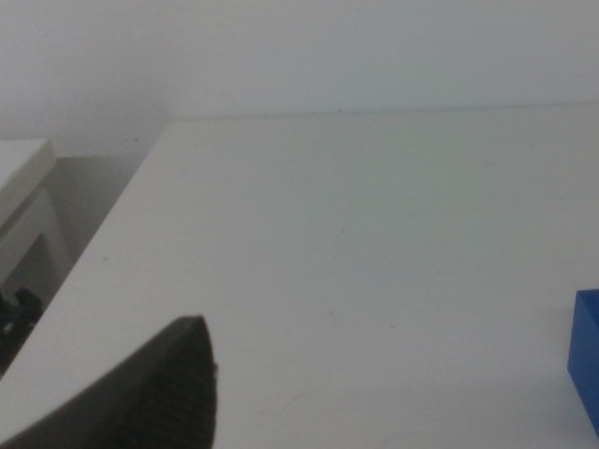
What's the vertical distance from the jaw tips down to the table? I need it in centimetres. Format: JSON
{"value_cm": 16.3}
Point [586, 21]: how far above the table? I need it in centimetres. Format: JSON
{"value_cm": 7.9}
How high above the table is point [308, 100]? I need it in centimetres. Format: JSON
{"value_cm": 1.6}
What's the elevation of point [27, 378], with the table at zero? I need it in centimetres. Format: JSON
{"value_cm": 0.0}
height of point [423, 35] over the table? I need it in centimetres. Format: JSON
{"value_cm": 7.3}
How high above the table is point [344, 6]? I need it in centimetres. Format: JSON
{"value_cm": 10.2}
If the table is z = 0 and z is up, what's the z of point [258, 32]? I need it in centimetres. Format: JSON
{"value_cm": 8.3}
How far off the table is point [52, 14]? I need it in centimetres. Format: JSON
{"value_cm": 10.7}
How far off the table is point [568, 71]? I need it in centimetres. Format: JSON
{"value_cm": 3.2}
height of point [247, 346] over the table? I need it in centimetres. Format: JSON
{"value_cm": 0.0}
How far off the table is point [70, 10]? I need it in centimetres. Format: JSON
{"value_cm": 10.9}
